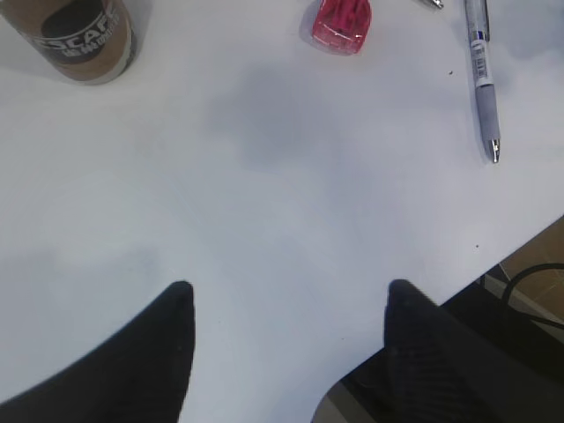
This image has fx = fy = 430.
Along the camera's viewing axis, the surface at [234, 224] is 29.1 centimeters out.
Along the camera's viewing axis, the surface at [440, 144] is 31.0 centimeters out.
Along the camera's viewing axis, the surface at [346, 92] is 30.8 centimeters out.
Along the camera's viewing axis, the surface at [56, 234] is 28.0 centimeters out.
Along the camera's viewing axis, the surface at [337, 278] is 29.4 centimeters out.
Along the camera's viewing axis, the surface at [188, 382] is 11.5 centimeters out.
